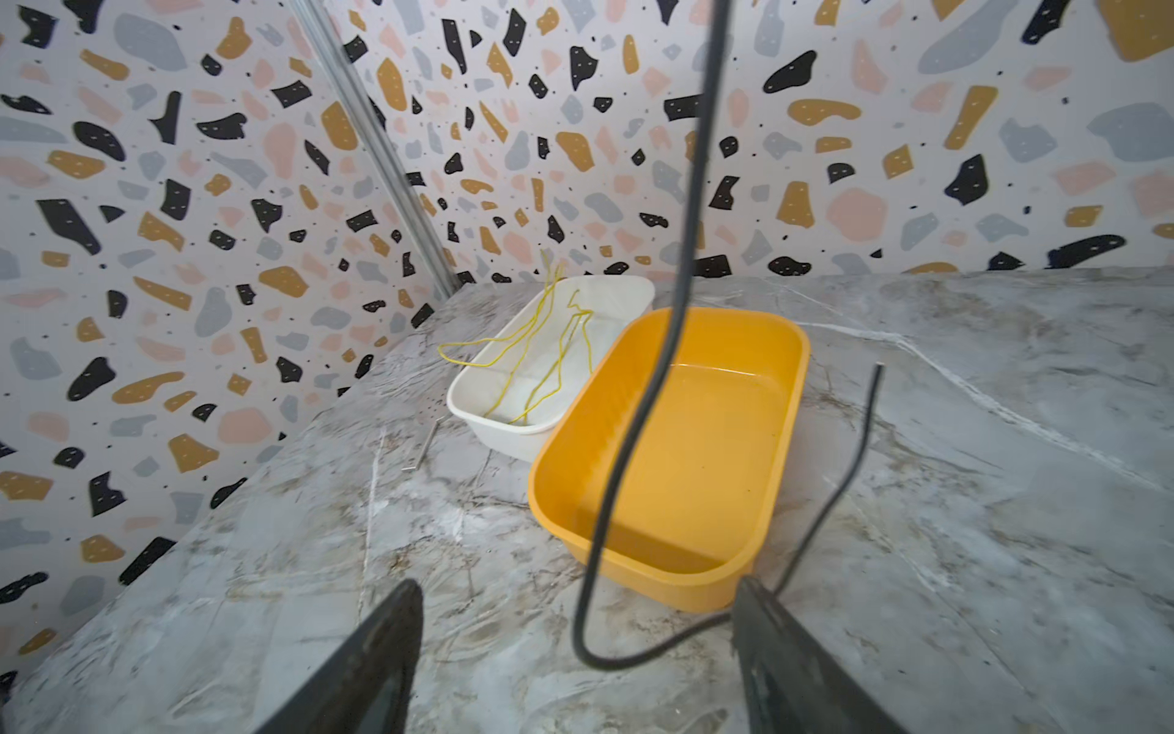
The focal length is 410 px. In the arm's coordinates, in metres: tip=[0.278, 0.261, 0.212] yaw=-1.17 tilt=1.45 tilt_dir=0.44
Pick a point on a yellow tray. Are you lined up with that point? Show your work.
Yellow tray: at (699, 476)
Where the gripper would land if it went straight down: below the picture
Error right in the picture: about 0.048 m
Error up in the picture: about 0.180 m
Picture right, in the arm's axes = (cos(yaw), sin(yaw)) = (cos(-1.17), sin(-1.17)) = (0.390, -0.921)
Picture up, in the arm's axes = (-sin(yaw), cos(yaw)) = (0.921, 0.390)
Move = error right * picture right + error up * picture up = 0.048 * (0.390, -0.921) + 0.180 * (0.921, 0.390) = (0.184, 0.026) m
New position = tip + move = (0.278, 0.261) + (0.184, 0.026) = (0.462, 0.287) m
Length of the move = sqrt(0.184^2 + 0.026^2) = 0.186 m
Lined up (within 0.02 m)? 0.186 >= 0.02, so no
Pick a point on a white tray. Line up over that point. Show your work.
White tray: at (546, 355)
Where the gripper would land if it went straight down: below the picture
Error right in the picture: about -0.092 m
Error up in the picture: about 0.394 m
Picture right, in the arm's axes = (cos(yaw), sin(yaw)) = (cos(-1.17), sin(-1.17)) = (0.390, -0.921)
Picture up, in the arm's axes = (-sin(yaw), cos(yaw)) = (0.921, 0.390)
Move = error right * picture right + error up * picture up = -0.092 * (0.390, -0.921) + 0.394 * (0.921, 0.390) = (0.327, 0.238) m
New position = tip + move = (0.278, 0.261) + (0.327, 0.238) = (0.605, 0.499) m
Length of the move = sqrt(0.327^2 + 0.238^2) = 0.404 m
Lined up before the move (within 0.02 m)? 0.404 >= 0.02, so no
